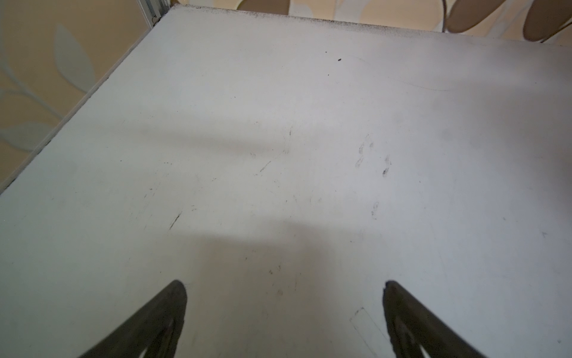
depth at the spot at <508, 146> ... 20.0cm.
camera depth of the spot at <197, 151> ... 18.4cm.
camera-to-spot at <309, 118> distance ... 20.9cm.
